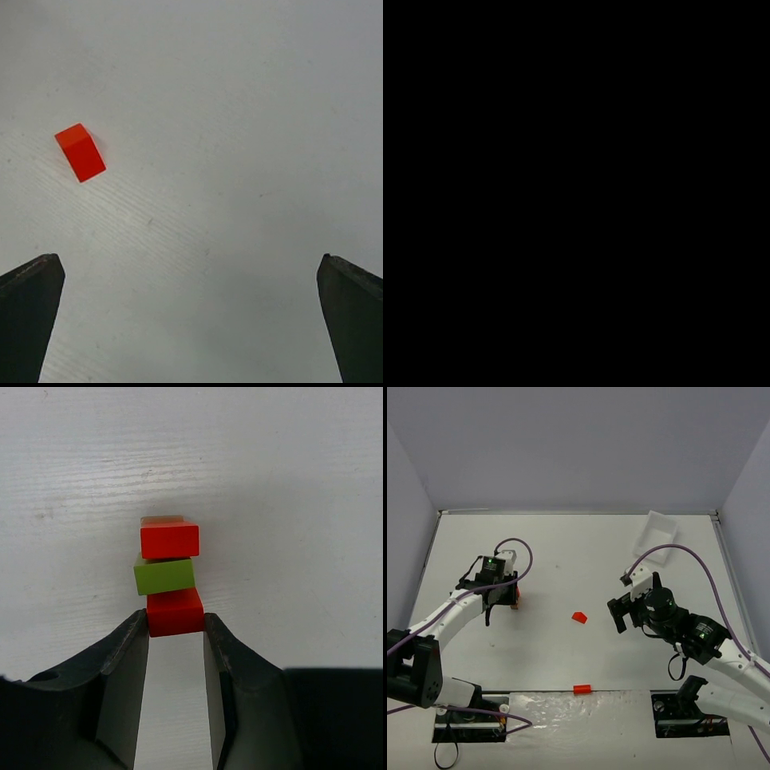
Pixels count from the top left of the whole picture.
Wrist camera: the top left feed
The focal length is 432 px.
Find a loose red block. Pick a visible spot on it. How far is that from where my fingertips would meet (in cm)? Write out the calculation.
Where the fingertips would meet: pixel (187, 264), depth: about 14.9 cm
Loose red block: pixel (79, 151), depth: about 34.6 cm
Ahead = object depth - fingertip depth = 34.6 - 14.9 = 19.7 cm
Right of the fingertips: about -8.7 cm
Down from the fingertips: about -6.4 cm
Straight-line distance = sqrt(ahead^2 + right^2 + down^2) = sqrt(19.7^2 + (-8.7)^2 + (-6.4)^2) = 22.5 cm
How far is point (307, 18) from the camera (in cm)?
41.5
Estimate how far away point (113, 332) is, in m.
0.336
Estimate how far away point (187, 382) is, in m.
0.334
